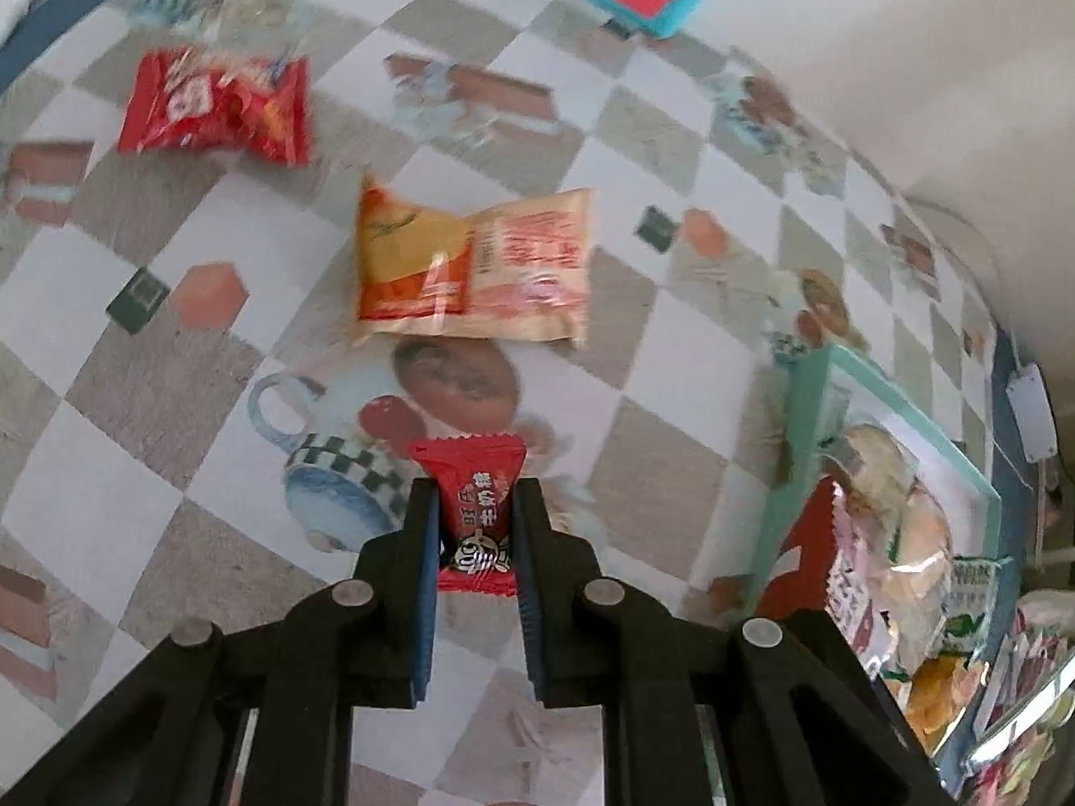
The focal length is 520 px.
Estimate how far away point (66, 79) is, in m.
0.19
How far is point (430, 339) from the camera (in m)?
0.20
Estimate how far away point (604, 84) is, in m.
0.27
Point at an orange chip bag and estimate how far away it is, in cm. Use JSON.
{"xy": [506, 270], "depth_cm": 18.0}
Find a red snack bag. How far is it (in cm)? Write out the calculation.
Pixel: (473, 473)
Edges: (467, 436), (467, 590)
Size in pixels = 590 - 436 = 154 px
Physical size ≈ 3.6 cm
Distance from the camera = focal length · physical size / size in pixels = 520 · 3.6 / 154 = 12.2 cm
